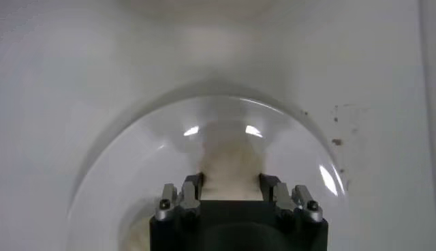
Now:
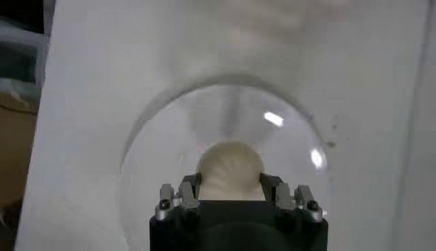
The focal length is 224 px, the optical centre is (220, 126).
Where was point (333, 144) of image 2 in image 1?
[340, 142]
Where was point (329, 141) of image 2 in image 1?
[334, 138]
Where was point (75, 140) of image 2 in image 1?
[3, 215]
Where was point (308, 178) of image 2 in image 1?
[320, 192]
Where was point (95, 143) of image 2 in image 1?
[32, 213]
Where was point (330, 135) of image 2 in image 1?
[334, 131]
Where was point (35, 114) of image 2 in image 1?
hidden
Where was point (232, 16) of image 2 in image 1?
[178, 12]
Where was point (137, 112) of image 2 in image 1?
[81, 159]
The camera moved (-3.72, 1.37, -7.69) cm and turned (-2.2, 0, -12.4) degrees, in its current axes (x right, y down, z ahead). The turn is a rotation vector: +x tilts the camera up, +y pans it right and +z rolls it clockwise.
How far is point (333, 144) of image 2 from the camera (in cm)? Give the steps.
Match in image 1: (340, 142)
Lens distortion: small
Corrected for the turn = (340, 142) rotated by (2.2, 0, 12.4) degrees = (334, 159)
Parallax in y = 159 - 144 = 15 px
Pixels from centre = 159 - 126 = 33 px
Depth = (focal length * move down - pixels from centre * move ahead) / parallax = (224 * 1.37 - 33 * (-7.69)) / 15 = (306.88 - (-253.77)) / 15 = 560.65 / 15 = 37.4 cm
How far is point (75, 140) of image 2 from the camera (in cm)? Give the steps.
Match in image 1: (3, 215)
Lens distortion: small
Corrected for the turn = (3, 215) rotated by (2.2, 0, 12.4) degrees = (-8, 157)
Parallax in x = -8 - 75 = -83 px
Pixels from centre = -8 - 220 = -228 px
Depth = (focal length * move right - pixels from centre * move ahead) / parallax = (224 * (-3.72) - (-228) * (-7.69)) / (-83) = (-833.28 - 1753.32) / (-83) = -2586.6 / (-83) = 31.2 cm
